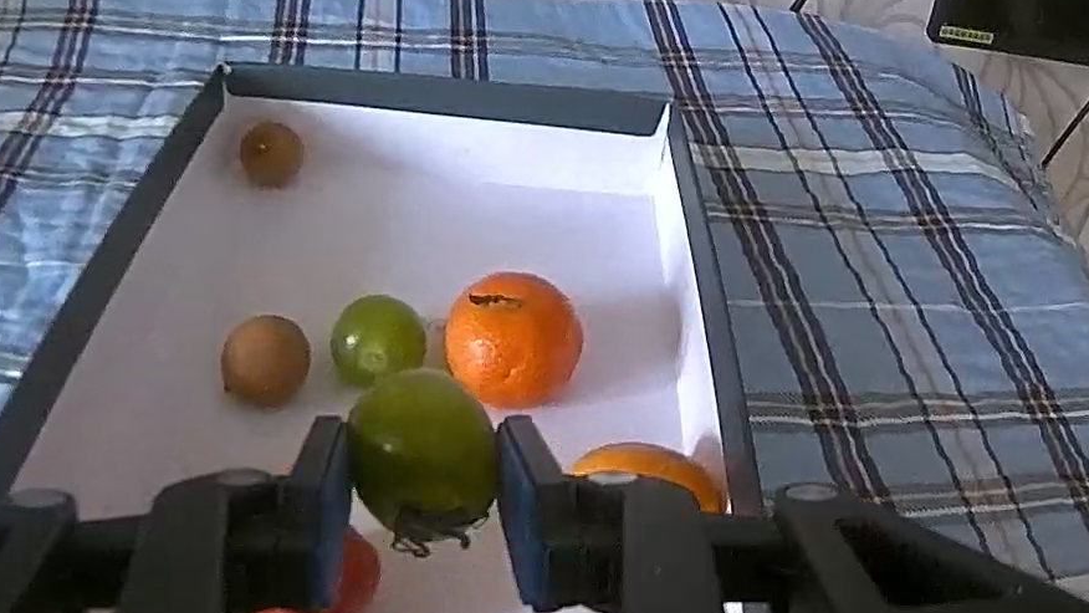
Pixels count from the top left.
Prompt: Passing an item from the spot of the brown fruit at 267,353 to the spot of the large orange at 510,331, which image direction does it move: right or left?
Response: Right

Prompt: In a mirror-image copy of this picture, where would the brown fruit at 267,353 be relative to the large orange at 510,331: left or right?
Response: Right

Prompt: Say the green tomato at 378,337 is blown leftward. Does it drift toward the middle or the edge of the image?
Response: The edge

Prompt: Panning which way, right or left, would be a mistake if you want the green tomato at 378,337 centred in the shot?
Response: Right

